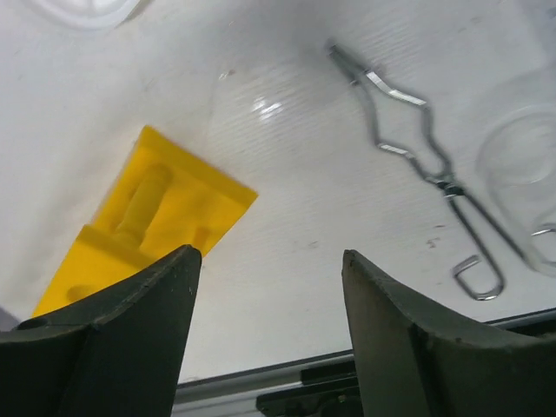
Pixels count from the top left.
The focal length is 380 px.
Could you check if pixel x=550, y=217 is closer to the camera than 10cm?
no
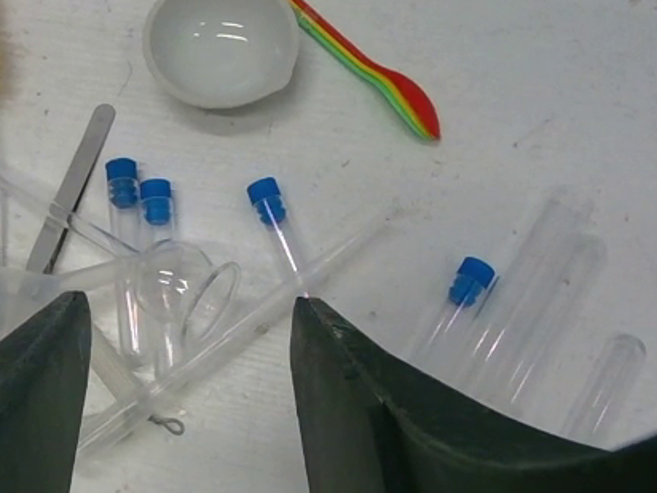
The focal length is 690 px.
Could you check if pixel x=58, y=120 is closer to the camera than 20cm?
no
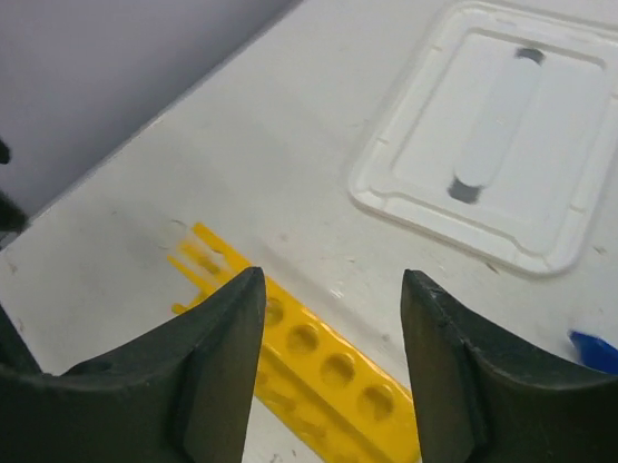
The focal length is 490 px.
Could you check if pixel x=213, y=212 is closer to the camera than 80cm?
yes
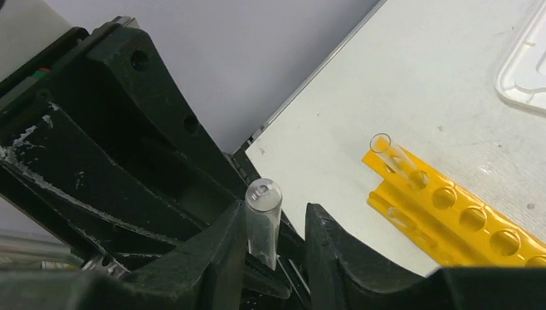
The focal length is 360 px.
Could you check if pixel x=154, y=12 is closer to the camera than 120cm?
yes
